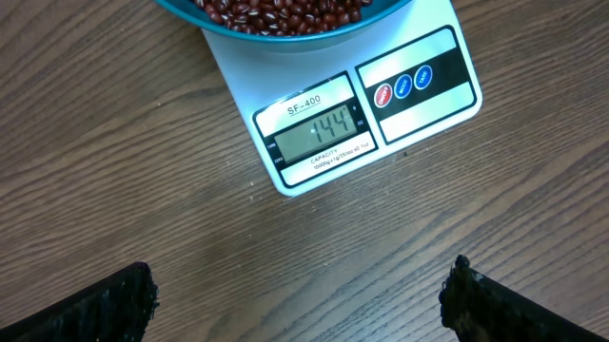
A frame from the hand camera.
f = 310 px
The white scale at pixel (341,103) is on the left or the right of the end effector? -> right
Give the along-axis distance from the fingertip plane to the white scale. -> about 132 millimeters
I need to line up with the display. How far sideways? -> right 14 millimeters
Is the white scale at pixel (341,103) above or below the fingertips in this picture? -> above
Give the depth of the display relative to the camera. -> about 205 millimeters
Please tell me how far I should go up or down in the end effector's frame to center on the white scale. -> up 23 millimeters
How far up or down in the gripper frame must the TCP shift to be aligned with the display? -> up 8 millimeters
